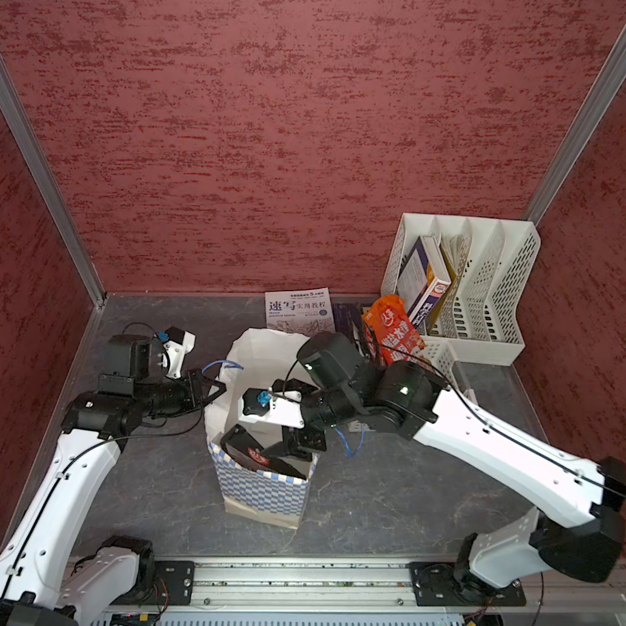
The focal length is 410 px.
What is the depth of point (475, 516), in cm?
84.1
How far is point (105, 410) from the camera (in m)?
0.520
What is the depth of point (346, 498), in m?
0.860
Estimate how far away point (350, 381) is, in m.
0.491
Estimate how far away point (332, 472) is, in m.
0.894
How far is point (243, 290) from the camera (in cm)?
126.3
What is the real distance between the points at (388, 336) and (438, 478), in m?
0.329
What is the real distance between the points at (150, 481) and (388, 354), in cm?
59.0
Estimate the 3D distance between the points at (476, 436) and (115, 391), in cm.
46.3
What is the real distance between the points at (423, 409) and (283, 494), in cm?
31.8
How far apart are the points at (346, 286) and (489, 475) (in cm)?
85.1
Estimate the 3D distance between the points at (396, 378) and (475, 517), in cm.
56.1
